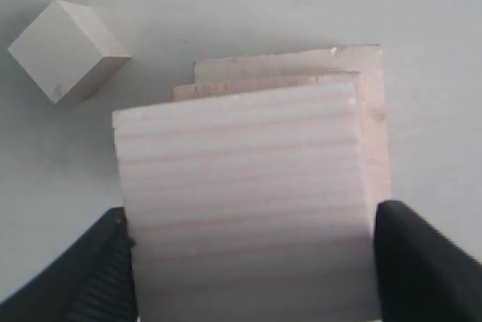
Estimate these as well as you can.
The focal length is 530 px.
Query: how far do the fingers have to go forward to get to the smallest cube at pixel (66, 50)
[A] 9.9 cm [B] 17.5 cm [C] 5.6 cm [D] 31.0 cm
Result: B
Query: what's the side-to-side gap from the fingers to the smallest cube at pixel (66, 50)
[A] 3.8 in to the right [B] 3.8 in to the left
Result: B
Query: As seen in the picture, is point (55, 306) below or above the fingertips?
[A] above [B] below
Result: B
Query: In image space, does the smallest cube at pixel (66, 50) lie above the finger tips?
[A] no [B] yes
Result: B
